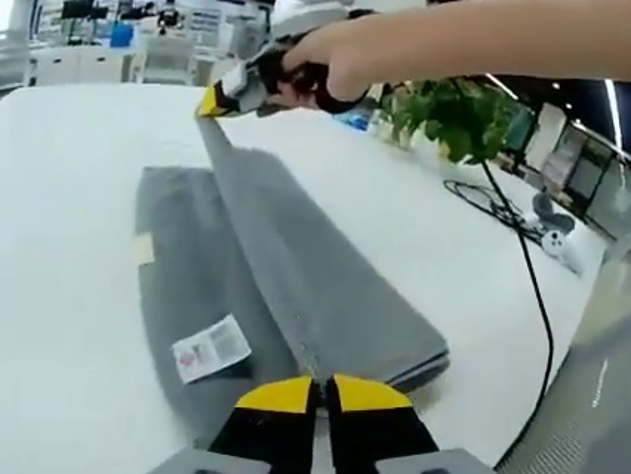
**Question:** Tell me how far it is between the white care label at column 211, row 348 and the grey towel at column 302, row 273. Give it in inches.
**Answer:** ~4.5 inches

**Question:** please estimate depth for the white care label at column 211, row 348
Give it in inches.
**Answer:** Depth: 7.4 inches.

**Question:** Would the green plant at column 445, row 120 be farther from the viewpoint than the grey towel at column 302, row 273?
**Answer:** Yes

